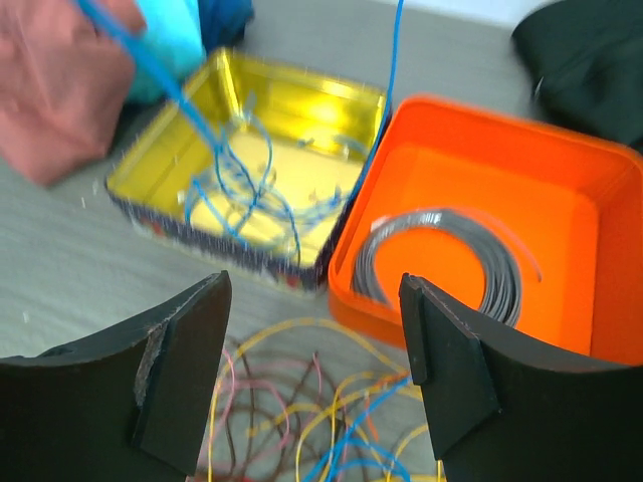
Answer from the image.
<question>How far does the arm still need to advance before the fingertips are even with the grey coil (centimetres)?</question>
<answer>approx. 6.3 cm</answer>
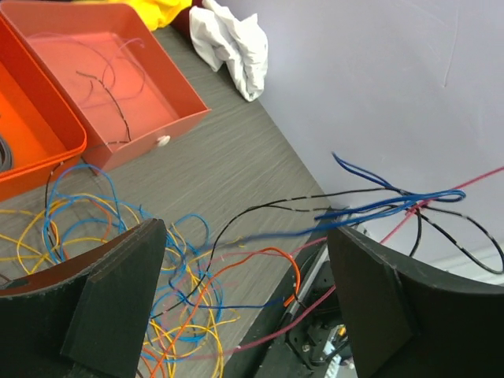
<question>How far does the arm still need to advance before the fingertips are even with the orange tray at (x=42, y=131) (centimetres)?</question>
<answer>approx. 19.7 cm</answer>
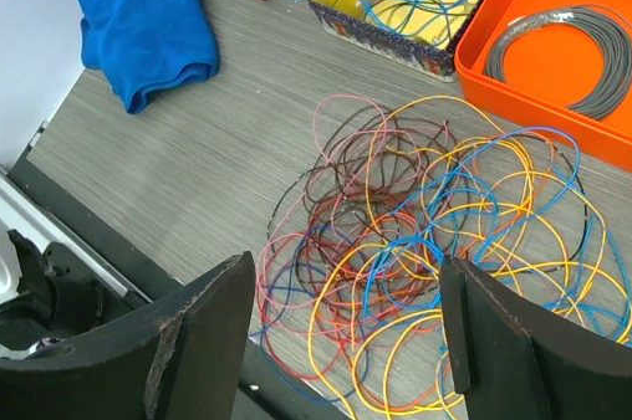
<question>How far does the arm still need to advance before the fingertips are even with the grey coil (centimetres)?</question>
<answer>approx. 29.3 cm</answer>
